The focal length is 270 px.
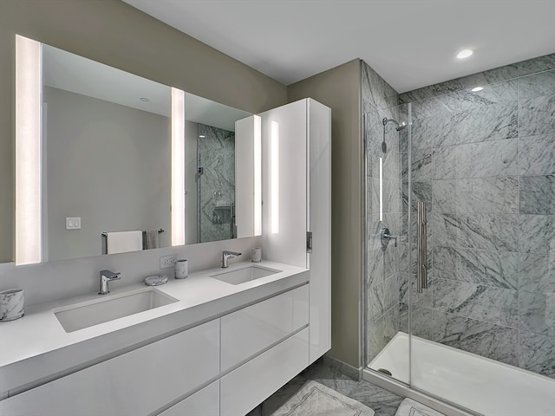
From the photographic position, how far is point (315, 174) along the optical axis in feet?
6.72

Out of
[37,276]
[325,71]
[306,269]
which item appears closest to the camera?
[37,276]

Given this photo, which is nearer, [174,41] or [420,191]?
[174,41]

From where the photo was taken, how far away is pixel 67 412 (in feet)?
3.07

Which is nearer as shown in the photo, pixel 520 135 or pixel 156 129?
pixel 156 129

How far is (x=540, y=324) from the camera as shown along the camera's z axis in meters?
1.99

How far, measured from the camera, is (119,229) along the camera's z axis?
1511mm

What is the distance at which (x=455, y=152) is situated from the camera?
230 cm

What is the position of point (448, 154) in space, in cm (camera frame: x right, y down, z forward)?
(147, -46, 232)

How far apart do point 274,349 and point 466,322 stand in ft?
5.92

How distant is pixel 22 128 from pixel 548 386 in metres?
3.56

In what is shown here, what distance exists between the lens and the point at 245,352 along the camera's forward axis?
1.52 meters

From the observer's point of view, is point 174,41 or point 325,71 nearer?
point 174,41

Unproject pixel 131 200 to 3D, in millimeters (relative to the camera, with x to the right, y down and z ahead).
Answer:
(-844, -43, 1564)

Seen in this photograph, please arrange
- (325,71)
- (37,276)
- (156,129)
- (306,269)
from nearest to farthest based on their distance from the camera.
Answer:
(37,276) < (156,129) < (306,269) < (325,71)

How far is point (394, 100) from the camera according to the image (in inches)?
109

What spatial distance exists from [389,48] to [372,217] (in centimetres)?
130

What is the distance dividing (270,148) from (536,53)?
85.2 inches

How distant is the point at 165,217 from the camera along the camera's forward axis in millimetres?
1700

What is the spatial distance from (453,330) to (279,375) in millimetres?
1693

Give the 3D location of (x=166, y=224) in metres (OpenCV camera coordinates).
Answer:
(-0.70, 0.10, 1.70)

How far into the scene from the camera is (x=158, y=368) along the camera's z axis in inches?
45.5

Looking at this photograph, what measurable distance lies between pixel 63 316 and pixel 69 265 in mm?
254
